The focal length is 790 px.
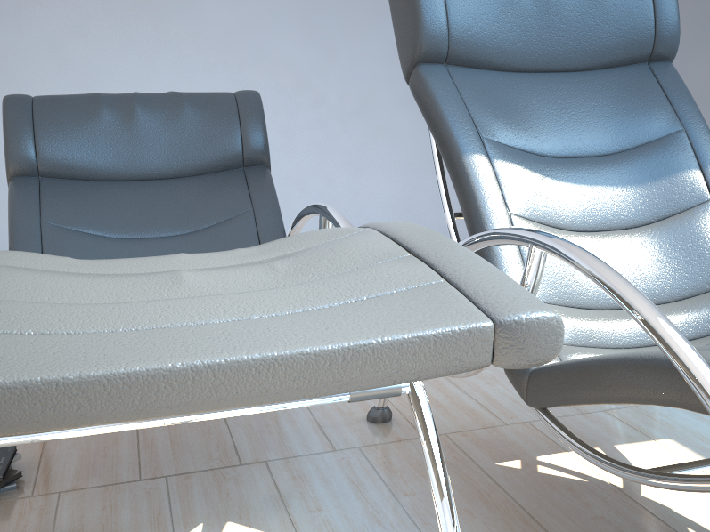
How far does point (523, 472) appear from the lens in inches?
75.2

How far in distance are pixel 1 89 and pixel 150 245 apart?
2.25m

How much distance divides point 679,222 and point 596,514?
0.68 meters

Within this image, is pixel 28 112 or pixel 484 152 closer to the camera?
pixel 484 152

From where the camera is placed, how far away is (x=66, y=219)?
2.04 m

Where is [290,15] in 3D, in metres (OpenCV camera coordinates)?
(-0.33, -1.29, 4.12)

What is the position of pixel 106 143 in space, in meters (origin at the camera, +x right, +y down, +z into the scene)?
(-0.70, -0.34, 2.25)

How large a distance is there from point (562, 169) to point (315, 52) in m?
2.64

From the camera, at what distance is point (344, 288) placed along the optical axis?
803 mm

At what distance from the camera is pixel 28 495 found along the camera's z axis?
1.89 meters

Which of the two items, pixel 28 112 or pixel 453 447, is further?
pixel 28 112

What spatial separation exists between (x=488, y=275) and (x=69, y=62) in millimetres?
3565

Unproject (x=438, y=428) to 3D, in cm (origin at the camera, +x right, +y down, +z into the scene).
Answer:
(24, 46, 220)

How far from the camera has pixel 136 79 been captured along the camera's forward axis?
13.0 feet

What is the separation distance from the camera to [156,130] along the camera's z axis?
2.29 meters

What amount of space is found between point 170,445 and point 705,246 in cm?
145

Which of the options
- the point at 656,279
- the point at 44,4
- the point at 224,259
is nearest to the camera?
the point at 224,259

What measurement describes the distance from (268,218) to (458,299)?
141cm

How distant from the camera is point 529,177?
174 centimetres

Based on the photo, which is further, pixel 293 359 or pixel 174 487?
pixel 174 487

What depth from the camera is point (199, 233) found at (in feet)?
6.84

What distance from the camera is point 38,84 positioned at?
385 cm

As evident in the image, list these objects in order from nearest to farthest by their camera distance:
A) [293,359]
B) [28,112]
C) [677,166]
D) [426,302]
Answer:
[293,359], [426,302], [677,166], [28,112]
